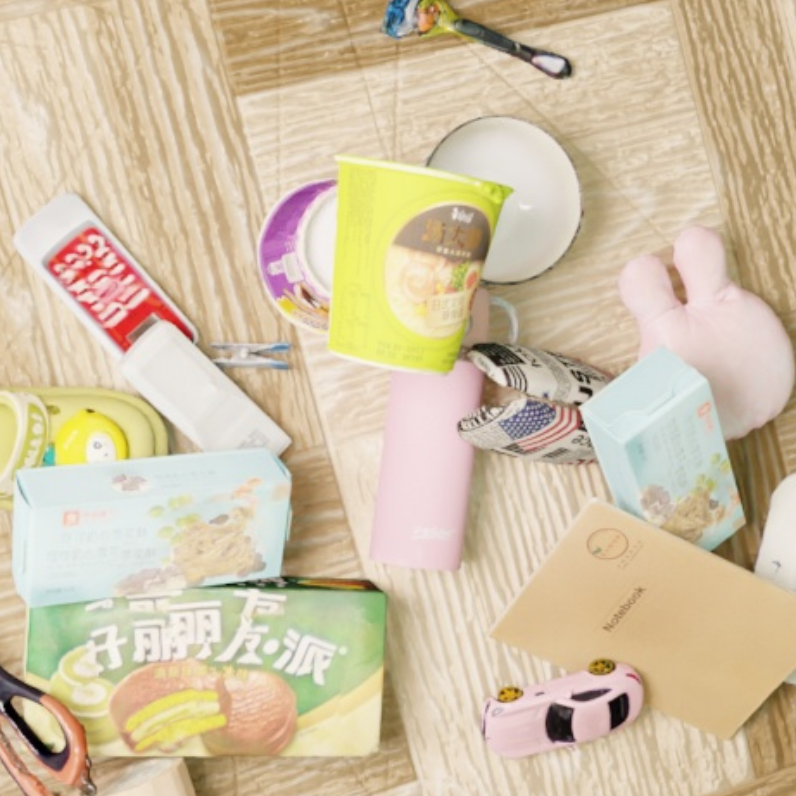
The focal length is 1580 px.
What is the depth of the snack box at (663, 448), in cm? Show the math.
Edge pixels: (645, 355), (711, 550)
Actual size ≈ 14.3 cm
Apparent size = √((711 − 645)² + (550 − 355)²) = 206 px
Depth = focal length × actual size ÷ apparent size = 1580 × 14.3 ÷ 206 = 109.7 cm
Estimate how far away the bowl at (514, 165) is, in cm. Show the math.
Edge pixels: (476, 118), (551, 268)
Actual size ≈ 11.7 cm
Apparent size = √((551 − 476)² + (268 − 118)²) = 168 px
Depth = focal length × actual size ÷ apparent size = 1580 × 11.7 ÷ 168 = 110.0 cm
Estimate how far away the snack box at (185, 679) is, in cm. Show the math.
Edge pixels: (25, 667), (384, 667)
Actual size ≈ 24.2 cm
Apparent size = 384 − 25 = 359 px
Depth = focal length × actual size ÷ apparent size = 1580 × 24.2 ÷ 359 = 106.5 cm
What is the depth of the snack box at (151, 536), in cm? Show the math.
Edge pixels: (11, 539), (291, 513)
Actual size ≈ 18.1 cm
Apparent size = √((291 − 11)² + (539 − 513)²) = 281 px
Depth = focal length × actual size ÷ apparent size = 1580 × 18.1 ÷ 281 = 101.8 cm
